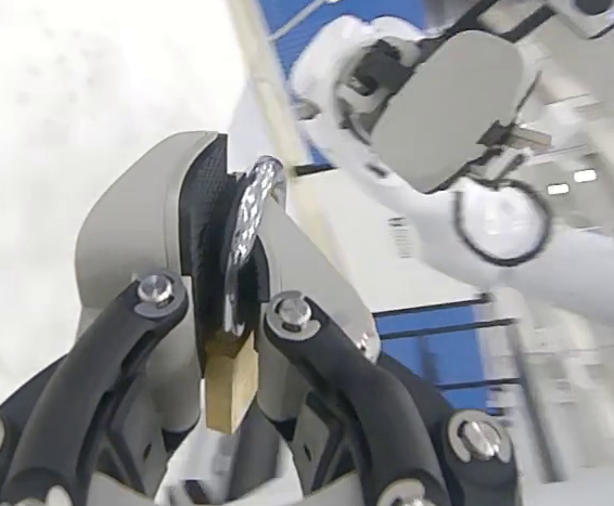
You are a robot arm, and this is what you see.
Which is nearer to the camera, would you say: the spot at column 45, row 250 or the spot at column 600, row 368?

the spot at column 45, row 250

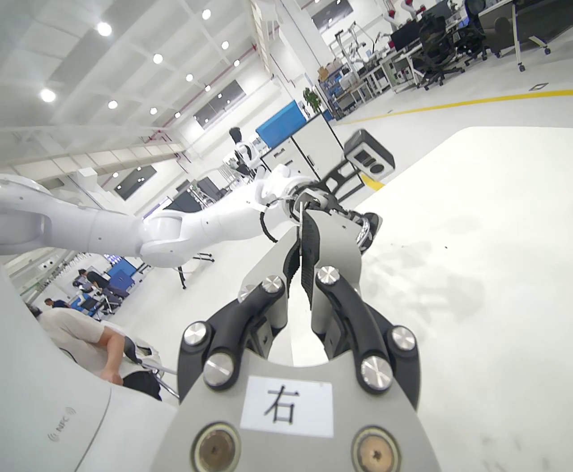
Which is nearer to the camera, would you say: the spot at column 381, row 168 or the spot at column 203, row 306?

the spot at column 381, row 168

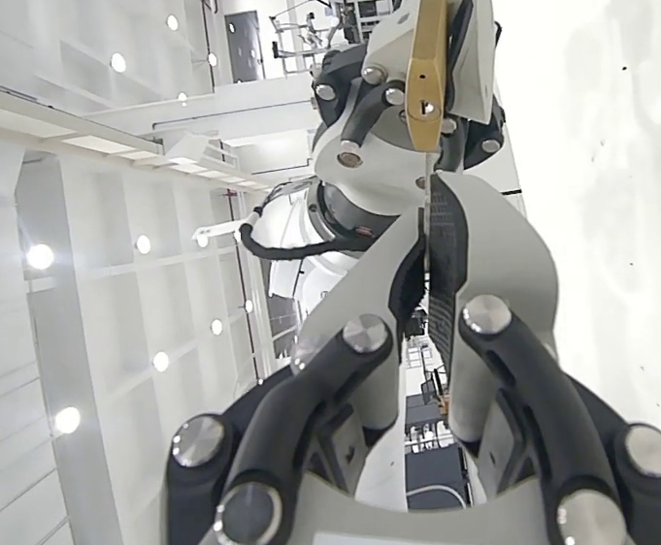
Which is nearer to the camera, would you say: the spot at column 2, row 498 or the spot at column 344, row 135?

the spot at column 344, row 135

